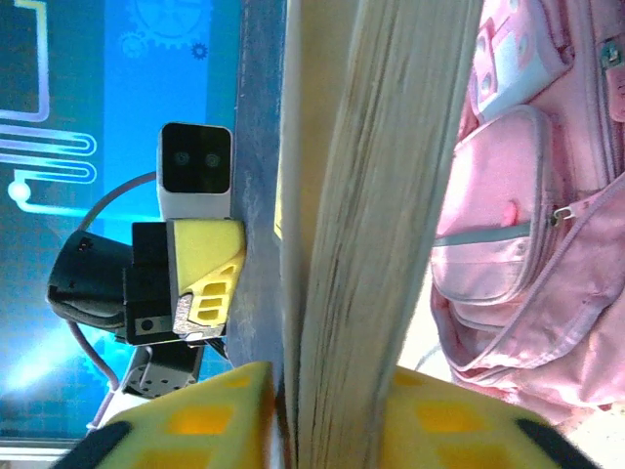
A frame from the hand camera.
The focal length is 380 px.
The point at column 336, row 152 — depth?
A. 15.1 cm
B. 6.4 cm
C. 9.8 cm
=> B.
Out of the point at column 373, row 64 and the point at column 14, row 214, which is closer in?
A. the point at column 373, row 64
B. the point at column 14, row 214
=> A.
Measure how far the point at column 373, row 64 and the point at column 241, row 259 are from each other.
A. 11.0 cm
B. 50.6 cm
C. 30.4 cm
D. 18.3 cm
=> A.
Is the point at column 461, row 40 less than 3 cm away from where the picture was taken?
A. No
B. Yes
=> A.
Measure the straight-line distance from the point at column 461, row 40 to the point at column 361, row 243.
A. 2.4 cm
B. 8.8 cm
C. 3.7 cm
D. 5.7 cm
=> C.
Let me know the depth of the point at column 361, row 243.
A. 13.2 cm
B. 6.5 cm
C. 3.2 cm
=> B.
